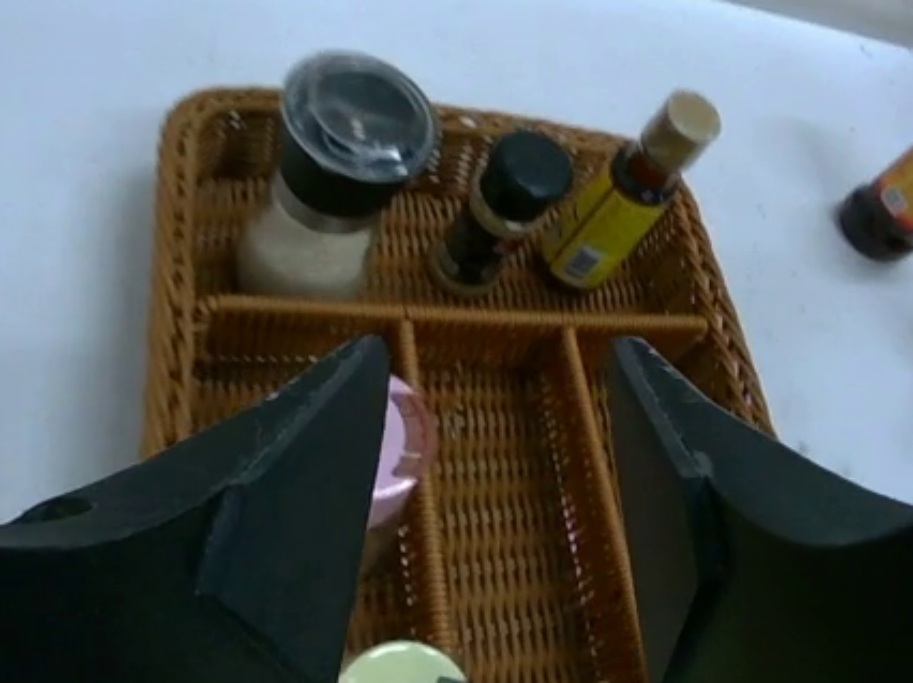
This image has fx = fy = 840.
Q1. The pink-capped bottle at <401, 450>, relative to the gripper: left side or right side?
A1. Left

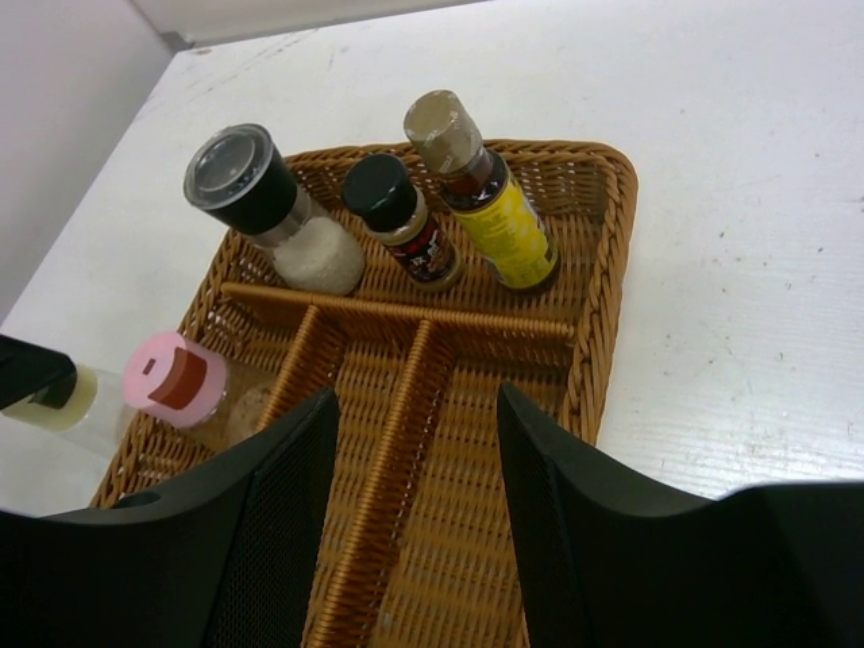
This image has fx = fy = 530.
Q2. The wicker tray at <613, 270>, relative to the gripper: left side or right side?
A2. Right

